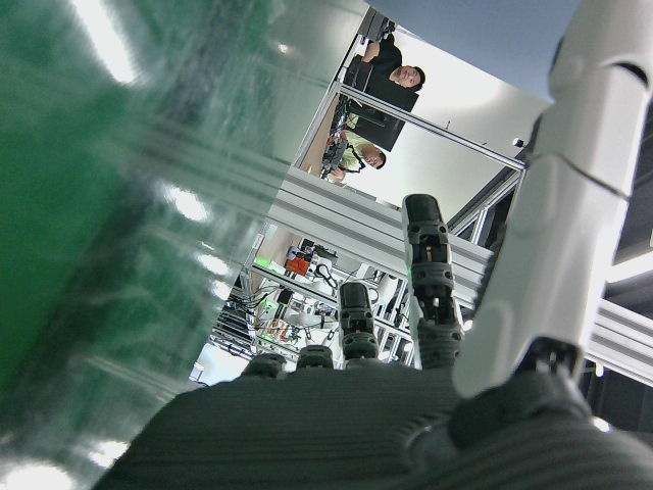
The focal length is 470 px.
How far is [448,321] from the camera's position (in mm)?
183

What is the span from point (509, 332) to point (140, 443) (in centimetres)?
6.7

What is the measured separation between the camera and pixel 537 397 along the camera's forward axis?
0.217 ft

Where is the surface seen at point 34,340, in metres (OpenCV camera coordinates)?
(-0.052, 0.016, 0.083)

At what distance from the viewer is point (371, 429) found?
83 mm

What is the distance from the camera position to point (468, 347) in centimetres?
7.6

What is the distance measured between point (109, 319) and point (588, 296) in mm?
102

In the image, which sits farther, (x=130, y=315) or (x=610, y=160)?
(x=130, y=315)

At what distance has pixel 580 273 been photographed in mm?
69

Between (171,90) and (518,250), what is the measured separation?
0.239 feet

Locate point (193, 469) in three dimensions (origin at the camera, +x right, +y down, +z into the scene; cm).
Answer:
(-2.2, 3.6, 7.8)

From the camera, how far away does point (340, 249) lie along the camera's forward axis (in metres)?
0.50

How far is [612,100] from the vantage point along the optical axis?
7.3 centimetres

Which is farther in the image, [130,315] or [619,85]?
[130,315]

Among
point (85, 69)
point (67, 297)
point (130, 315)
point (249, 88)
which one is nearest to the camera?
point (85, 69)

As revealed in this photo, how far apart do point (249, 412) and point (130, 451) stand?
0.02 metres

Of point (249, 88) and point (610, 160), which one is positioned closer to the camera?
point (610, 160)

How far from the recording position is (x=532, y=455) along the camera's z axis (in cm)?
6.4

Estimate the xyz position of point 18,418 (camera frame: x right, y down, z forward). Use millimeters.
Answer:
(-57, 32, 87)

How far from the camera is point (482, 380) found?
0.07 m

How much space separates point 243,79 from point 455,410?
108mm

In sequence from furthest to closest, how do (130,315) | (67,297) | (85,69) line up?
1. (130,315)
2. (67,297)
3. (85,69)
